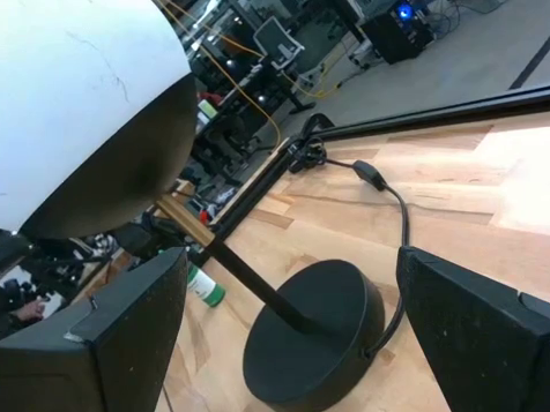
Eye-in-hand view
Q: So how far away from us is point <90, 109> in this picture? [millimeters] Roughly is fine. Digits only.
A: 223
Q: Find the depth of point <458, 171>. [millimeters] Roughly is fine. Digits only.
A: 392
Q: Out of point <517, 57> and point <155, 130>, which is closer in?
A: point <155, 130>
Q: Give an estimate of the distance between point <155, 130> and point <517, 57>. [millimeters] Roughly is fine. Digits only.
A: 2649
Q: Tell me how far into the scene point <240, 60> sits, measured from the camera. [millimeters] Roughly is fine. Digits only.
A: 4247
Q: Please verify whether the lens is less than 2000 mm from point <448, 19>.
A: no
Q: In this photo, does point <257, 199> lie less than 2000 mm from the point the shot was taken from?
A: yes
